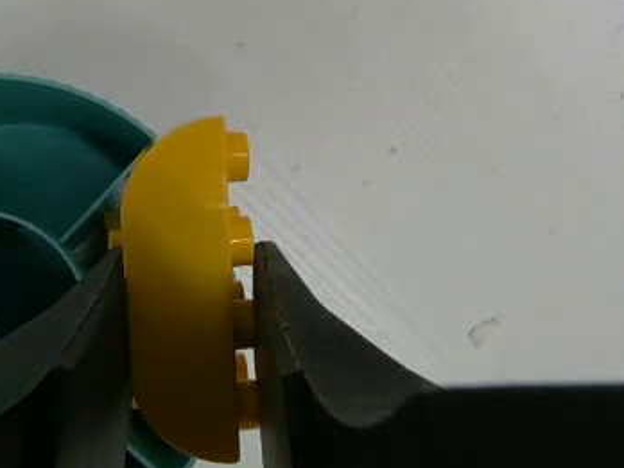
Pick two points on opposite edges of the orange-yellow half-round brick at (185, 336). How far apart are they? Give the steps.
Actual size ≈ 6.3 cm
Endpoints: (179, 127), (189, 455)
Size in pixels = sqrt((189 - 179)^2 + (455 - 127)^2) = 328 px
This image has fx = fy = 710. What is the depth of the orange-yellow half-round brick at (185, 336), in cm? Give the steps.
Depth = focal length * actual size / size in pixels = 710 * 6.3 / 328 = 13.6 cm
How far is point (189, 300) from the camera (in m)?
0.132
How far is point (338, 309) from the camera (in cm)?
31.9
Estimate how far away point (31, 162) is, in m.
0.283
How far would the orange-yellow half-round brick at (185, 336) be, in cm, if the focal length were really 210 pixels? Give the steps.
Depth = focal length * actual size / size in pixels = 210 * 6.3 / 328 = 4.0 cm
